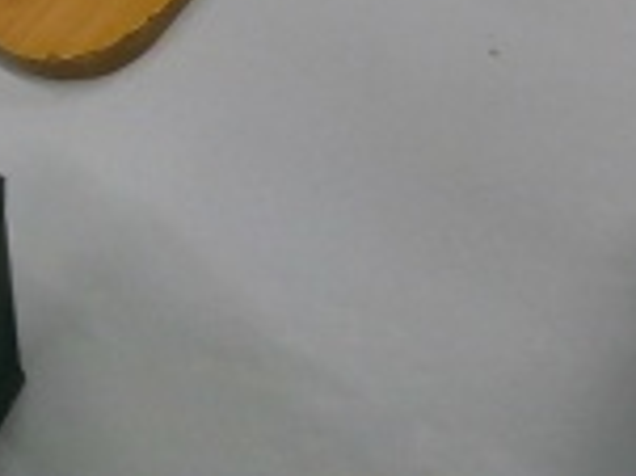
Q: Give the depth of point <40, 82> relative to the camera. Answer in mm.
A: 117 millimeters
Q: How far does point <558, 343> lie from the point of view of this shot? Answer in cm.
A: 10.5 centimeters
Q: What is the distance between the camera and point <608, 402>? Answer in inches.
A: 4.0 inches
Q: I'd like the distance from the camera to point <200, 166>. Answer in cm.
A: 11.3 centimeters
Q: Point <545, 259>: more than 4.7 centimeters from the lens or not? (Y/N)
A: Y
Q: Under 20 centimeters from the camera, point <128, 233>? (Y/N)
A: Y
